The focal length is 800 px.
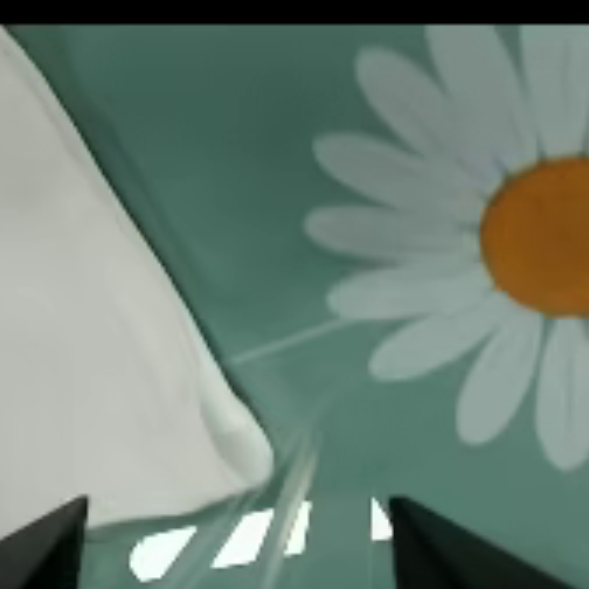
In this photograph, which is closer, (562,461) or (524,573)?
(524,573)

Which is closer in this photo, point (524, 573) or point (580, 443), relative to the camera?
point (524, 573)

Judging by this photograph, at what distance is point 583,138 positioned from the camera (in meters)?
0.188

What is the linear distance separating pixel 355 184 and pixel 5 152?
0.373 feet

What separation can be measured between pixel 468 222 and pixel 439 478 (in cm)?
8.3

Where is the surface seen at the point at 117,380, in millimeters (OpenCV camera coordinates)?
(-61, 29, 271)

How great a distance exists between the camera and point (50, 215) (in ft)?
0.826

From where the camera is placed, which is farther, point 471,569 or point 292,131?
point 292,131

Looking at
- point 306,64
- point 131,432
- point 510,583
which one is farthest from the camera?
point 131,432

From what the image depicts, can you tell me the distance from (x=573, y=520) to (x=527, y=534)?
0.015 meters

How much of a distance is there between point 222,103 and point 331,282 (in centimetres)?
5.6

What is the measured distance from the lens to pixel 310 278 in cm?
22.9

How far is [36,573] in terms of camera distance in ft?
0.485

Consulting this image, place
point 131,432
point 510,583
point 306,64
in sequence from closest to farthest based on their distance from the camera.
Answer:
point 510,583, point 306,64, point 131,432

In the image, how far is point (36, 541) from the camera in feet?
0.513

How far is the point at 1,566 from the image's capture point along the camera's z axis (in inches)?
5.60

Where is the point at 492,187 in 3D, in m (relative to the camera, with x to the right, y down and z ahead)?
(0.047, -0.025, 0.200)

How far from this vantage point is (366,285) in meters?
0.224

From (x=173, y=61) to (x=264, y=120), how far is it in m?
0.029

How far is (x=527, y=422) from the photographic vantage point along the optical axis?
0.738 feet

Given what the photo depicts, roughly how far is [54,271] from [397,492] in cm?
13.2

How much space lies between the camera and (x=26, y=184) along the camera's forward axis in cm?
25.1

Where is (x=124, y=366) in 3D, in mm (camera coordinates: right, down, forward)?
(-57, 24, 267)
